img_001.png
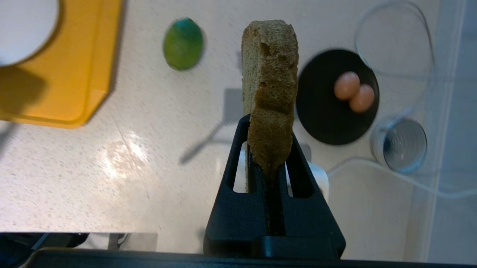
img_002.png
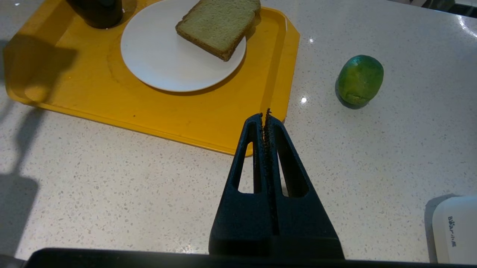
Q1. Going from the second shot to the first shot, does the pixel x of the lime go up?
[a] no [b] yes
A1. [a]

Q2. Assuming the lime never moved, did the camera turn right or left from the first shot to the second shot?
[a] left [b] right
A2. [a]

